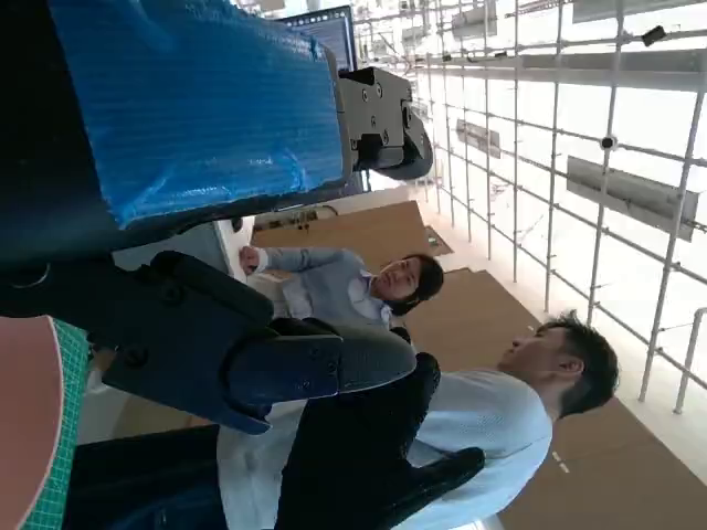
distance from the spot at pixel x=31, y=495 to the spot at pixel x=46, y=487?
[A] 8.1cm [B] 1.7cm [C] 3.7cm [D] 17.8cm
[D]
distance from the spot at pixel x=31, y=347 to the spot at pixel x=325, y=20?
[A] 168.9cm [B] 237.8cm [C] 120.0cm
[C]
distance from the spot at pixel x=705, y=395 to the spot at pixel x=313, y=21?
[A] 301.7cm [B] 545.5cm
[A]
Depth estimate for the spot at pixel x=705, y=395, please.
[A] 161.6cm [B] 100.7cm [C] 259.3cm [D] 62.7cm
[C]
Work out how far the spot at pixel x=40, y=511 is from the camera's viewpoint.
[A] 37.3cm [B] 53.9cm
[A]
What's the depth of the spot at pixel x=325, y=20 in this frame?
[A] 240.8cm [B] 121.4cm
[B]
